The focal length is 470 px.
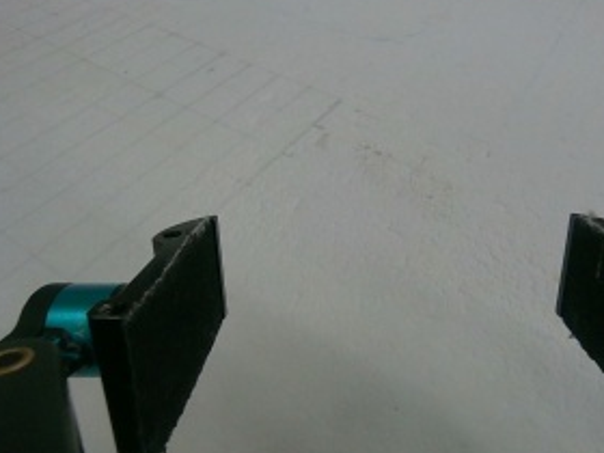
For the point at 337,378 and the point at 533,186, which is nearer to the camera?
the point at 337,378

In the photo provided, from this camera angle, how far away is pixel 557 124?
0.710 feet

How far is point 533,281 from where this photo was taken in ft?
0.523

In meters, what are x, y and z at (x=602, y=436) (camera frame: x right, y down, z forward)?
(0.085, 0.060, 0.125)

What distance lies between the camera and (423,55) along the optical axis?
0.259 m

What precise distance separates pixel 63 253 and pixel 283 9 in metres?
0.206

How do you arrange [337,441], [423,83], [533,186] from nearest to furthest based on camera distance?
[337,441], [533,186], [423,83]

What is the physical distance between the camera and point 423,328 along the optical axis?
150 millimetres

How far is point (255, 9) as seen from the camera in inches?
11.79

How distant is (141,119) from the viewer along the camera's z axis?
227 mm

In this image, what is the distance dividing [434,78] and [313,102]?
67 mm

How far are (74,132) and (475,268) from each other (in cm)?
18.5

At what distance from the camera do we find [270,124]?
0.222 meters

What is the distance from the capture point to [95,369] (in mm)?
77

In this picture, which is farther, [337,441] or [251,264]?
[251,264]

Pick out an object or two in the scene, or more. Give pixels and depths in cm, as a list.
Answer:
- white gridded mat (372,130): 21.7 cm

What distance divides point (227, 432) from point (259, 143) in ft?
0.409

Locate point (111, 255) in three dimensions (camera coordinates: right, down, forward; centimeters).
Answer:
(-6.8, 1.1, 17.5)
